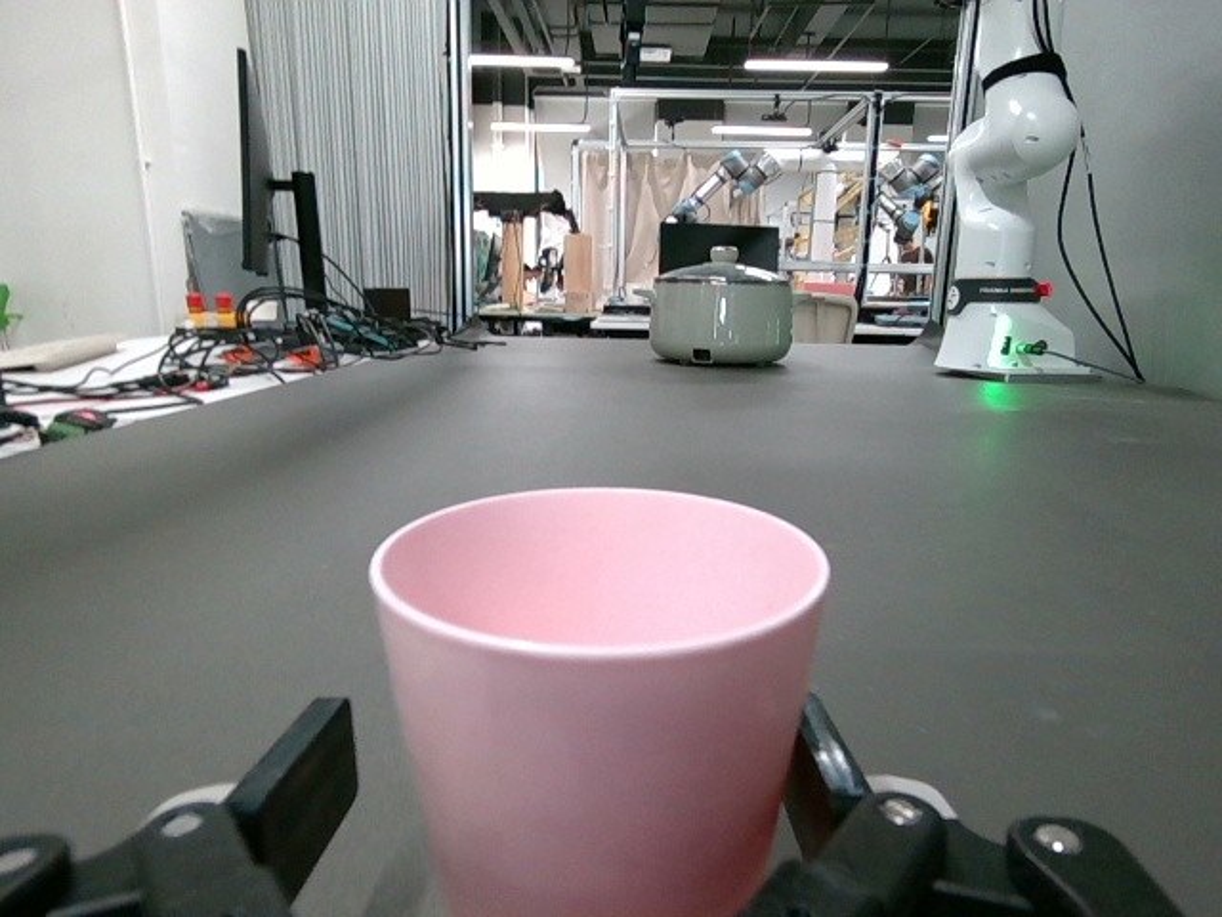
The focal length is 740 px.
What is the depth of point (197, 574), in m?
0.322
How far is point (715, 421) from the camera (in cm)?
72.4
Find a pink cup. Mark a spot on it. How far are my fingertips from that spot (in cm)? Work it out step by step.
Where the fingertips would meet: at (570, 745), depth ≈ 16.4 cm
Pink cup: at (600, 650), depth ≈ 9.4 cm
Ahead = object depth − fingertip depth = 9.4 − 16.4 = -7.0 cm
Right of the fingertips ≈ 0.8 cm
Down from the fingertips ≈ -3.9 cm
Straight-line distance = √(ahead² + right² + down²) = √((-7.0)² + 0.8² + (-3.9)²) = 8.1 cm
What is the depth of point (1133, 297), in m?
1.061
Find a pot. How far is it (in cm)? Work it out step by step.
Pixel: (722, 310)
Edges: (653, 305), (791, 305)
Apparent size = 791 − 653 = 138 px
Real size ≈ 23.0 cm
Depth = focal length × real size ÷ apparent size = 740 × 23.0 ÷ 138 = 123.3 cm
